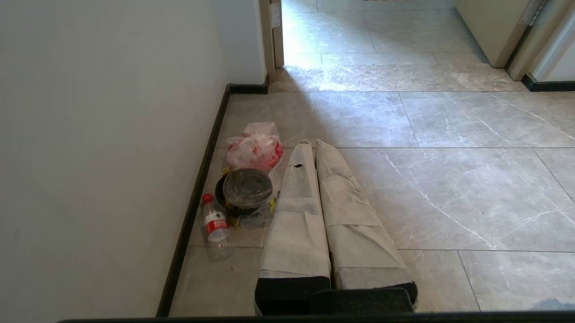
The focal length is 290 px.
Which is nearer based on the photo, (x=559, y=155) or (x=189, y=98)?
(x=189, y=98)

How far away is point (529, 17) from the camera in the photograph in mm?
1262

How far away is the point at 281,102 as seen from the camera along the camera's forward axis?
4.332ft

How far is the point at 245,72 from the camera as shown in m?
1.31

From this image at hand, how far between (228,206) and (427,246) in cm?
58.0

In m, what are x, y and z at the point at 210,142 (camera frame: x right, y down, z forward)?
(-0.290, -0.086, 1.092)

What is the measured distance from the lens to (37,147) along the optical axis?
0.38 metres

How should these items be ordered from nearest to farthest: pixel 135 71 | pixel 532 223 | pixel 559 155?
pixel 135 71, pixel 532 223, pixel 559 155

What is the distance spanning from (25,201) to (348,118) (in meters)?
1.07

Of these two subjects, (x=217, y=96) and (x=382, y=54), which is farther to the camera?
(x=382, y=54)

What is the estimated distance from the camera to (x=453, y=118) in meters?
1.20

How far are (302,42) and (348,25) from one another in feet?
1.26

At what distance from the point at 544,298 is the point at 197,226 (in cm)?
94.0

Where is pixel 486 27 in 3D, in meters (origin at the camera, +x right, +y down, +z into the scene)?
(1.056, -0.735, 1.536)

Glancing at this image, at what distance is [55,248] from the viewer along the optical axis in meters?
0.41

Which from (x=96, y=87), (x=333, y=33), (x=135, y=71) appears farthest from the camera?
(x=333, y=33)

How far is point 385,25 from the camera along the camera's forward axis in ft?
6.07

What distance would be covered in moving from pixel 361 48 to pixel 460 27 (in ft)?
2.30

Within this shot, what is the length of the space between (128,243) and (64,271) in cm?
15.9

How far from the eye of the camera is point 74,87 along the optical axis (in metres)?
0.44

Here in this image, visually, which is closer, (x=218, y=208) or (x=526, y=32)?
(x=218, y=208)

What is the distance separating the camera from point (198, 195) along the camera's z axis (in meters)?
0.95

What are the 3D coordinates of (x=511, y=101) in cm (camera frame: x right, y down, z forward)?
(98.1, -28.5, 127.0)
